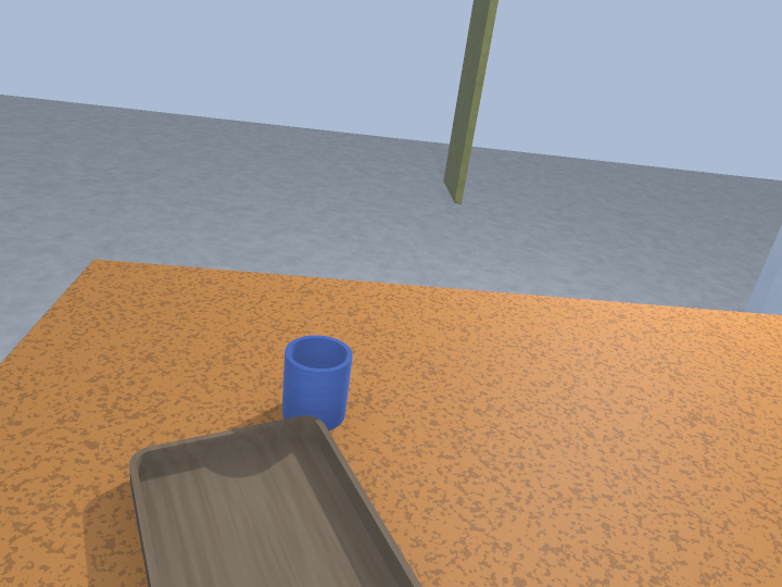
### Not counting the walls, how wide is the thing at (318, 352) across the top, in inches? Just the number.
1.7

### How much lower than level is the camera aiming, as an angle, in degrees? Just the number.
26

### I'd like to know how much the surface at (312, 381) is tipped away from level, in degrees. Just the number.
90

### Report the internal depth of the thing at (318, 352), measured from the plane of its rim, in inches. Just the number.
2.0

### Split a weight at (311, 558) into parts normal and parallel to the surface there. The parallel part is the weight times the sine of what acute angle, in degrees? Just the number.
0

